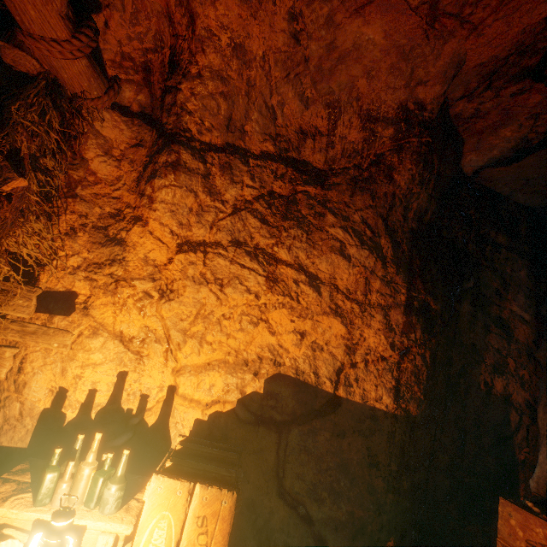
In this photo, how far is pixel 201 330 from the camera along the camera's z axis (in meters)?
2.78

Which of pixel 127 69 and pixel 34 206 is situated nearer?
pixel 34 206

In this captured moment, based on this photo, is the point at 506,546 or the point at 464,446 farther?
the point at 464,446

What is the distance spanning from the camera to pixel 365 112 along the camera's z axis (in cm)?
272

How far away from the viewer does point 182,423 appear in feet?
8.86

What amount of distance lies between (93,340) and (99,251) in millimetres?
819

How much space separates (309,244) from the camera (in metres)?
2.80

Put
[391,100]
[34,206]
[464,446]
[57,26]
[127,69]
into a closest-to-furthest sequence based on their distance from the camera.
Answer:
[57,26]
[34,206]
[127,69]
[391,100]
[464,446]

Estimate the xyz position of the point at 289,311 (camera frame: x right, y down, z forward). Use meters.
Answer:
(0.16, 0.39, 2.78)

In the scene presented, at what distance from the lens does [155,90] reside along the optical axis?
8.10 feet

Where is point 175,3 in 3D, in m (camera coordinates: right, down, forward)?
(-0.73, -2.01, 2.04)

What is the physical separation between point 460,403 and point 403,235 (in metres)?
2.08

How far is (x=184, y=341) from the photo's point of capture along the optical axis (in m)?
2.75

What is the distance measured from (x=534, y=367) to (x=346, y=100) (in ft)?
12.4

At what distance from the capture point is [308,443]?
2.63 m

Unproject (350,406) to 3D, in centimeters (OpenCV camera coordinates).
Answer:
(76, 131, 269)

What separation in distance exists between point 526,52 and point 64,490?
4599 mm

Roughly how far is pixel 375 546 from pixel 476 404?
1.93 meters

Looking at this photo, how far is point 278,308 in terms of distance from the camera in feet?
9.06

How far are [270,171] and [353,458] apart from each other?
9.68 ft

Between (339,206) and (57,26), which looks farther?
(339,206)

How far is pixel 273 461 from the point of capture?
262cm

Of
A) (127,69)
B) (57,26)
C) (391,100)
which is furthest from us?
(391,100)
